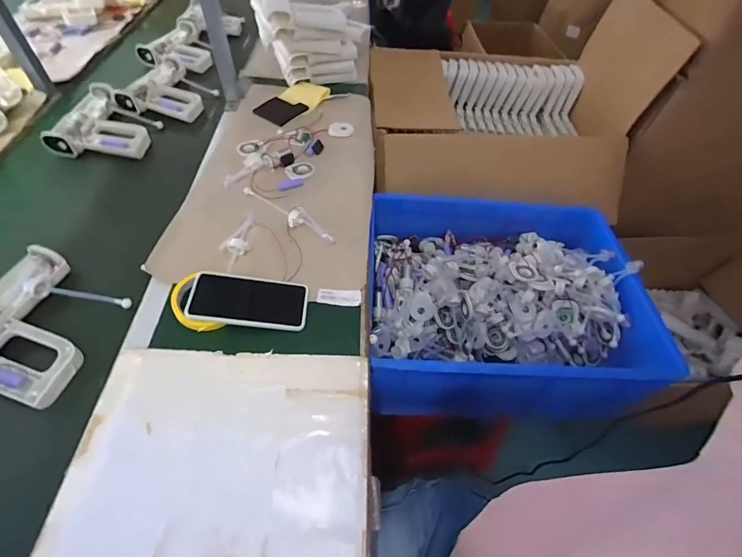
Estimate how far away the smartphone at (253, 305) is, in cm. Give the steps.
Opposite edges: (188, 296), (306, 311)
True size parallel to the image plane: about 17.9 cm
Apparent size = sqrt((306 - 188)^2 + (311 - 296)^2) = 119 px
Focal length: about 370 px
Depth = focal length * true size / apparent size = 370 * 17.9 / 119 = 55.7 cm
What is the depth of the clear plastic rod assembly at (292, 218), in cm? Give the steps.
Opposite edges: (244, 188), (334, 242)
True size parallel to the image plane: about 19.3 cm
Apparent size = sqrt((334 - 244)^2 + (242 - 188)^2) = 105 px
Depth = focal length * true size / apparent size = 370 * 19.3 / 105 = 68.0 cm
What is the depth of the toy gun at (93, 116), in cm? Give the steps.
Opposite edges: (53, 126), (162, 126)
True size parallel to the image plane: about 24.3 cm
Apparent size = 162 - 53 = 109 px
Depth = focal length * true size / apparent size = 370 * 24.3 / 109 = 82.5 cm
